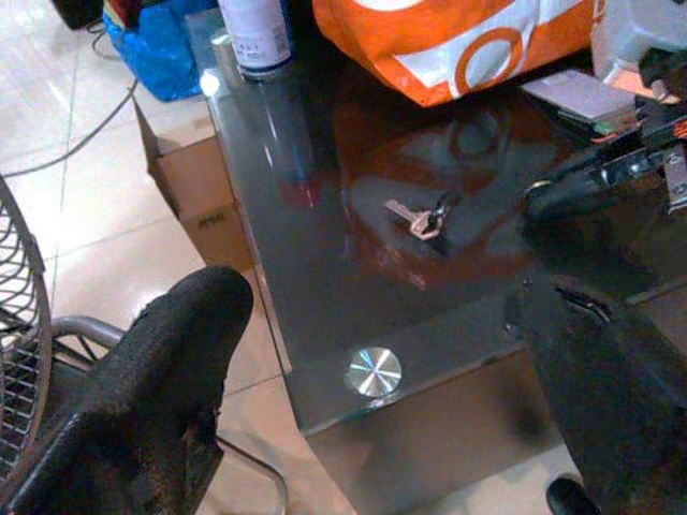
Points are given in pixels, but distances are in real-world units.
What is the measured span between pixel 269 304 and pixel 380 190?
0.394ft

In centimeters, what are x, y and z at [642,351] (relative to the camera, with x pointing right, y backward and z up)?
(4.4, -6.5, -1.3)

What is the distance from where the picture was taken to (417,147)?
0.348 metres

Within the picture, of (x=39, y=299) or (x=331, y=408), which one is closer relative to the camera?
(x=331, y=408)

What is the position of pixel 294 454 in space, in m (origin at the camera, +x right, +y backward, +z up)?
(-0.091, -0.762, -0.337)

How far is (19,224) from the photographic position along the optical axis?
0.258m

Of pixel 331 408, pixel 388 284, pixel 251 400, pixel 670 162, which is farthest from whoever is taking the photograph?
pixel 251 400

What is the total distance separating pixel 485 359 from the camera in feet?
0.813

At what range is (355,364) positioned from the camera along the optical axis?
0.249m

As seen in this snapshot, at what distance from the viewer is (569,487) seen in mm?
665

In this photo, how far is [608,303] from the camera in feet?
0.252

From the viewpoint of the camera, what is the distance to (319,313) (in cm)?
27.3

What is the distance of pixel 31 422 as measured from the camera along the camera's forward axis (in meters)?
0.292

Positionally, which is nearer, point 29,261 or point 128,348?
point 128,348

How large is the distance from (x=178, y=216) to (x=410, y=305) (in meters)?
0.669

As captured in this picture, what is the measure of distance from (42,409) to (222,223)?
597mm

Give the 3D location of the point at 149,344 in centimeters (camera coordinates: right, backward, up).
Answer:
(-3.1, -6.7, -1.3)

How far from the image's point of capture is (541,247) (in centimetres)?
28.1

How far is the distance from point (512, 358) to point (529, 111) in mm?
213

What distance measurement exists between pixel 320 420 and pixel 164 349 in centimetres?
17.8

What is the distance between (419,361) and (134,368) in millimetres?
205

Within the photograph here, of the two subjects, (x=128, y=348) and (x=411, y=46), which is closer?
(x=128, y=348)

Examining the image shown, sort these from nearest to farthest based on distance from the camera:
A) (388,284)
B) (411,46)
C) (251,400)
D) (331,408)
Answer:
(331,408), (388,284), (411,46), (251,400)
